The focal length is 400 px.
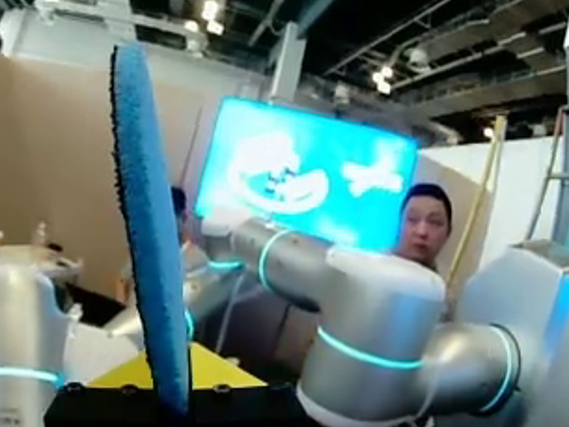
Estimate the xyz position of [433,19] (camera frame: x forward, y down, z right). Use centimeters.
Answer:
(531.3, -286.7, 249.3)

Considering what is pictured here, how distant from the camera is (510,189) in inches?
107.30

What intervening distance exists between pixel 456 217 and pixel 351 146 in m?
1.17

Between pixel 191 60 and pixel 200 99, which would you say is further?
pixel 191 60

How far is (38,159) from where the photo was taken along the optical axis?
2.15 metres

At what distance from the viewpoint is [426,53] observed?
5.94 meters

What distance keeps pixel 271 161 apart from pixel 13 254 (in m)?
1.46

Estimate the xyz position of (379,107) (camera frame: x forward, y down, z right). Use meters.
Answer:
(7.807, -2.116, 2.037)

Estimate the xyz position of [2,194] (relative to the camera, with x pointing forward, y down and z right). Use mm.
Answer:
(2107, -108, -1825)

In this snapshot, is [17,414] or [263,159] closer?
[17,414]

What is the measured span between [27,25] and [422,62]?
25.787ft

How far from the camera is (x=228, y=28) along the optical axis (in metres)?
7.18

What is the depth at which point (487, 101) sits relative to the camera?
614.7cm

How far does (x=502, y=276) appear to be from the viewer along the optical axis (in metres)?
0.52

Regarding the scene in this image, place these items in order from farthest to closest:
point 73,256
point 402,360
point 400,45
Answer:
1. point 400,45
2. point 73,256
3. point 402,360

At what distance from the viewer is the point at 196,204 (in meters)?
2.06

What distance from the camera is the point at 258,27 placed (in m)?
6.85

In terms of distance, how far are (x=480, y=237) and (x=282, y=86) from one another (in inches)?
180.40

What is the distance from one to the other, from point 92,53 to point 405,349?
26.420 feet

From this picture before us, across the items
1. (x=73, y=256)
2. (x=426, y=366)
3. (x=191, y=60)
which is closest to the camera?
(x=426, y=366)

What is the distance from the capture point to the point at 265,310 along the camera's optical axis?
223.3 cm

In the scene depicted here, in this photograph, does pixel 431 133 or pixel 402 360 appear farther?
pixel 431 133

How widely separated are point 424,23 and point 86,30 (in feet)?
20.82
